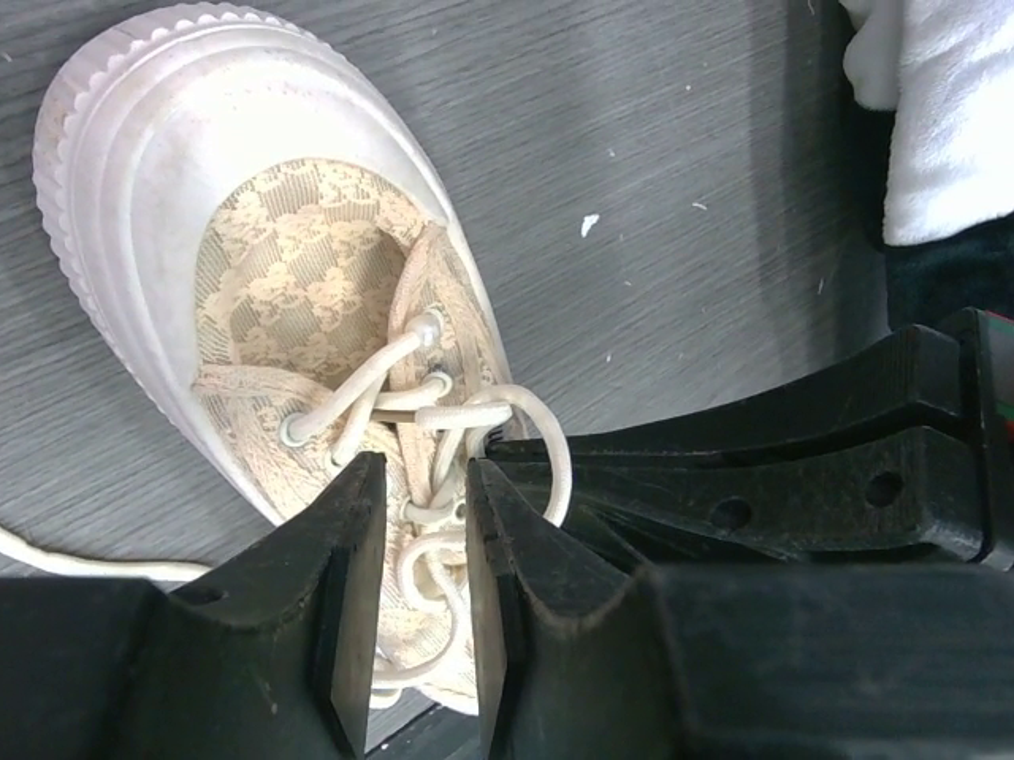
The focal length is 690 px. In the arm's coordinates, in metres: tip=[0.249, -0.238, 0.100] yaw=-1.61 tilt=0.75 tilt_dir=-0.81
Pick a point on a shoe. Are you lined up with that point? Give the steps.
Shoe: pixel (259, 244)
Spot straight below the gripper: (354, 415)
Gap right in the image: about -0.019 m
Gap up in the image: about 0.044 m
Image right, in the arm's axes = (cos(yaw), sin(yaw)) = (cos(-1.61), sin(-1.61)) = (-0.039, -0.999)
Image up, in the arm's axes = (-sin(yaw), cos(yaw)) = (0.999, -0.039)
Move = gap right * image right + gap up * image up = -0.019 * (-0.039, -0.999) + 0.044 * (0.999, -0.039) = (0.045, 0.017) m
Target = tip + move = (0.249, -0.238) + (0.045, 0.017) = (0.294, -0.221) m
Distance to move = sqrt(0.045^2 + 0.017^2) = 0.048 m
Lined up (within 0.02 m)? 0.048 >= 0.02, so no
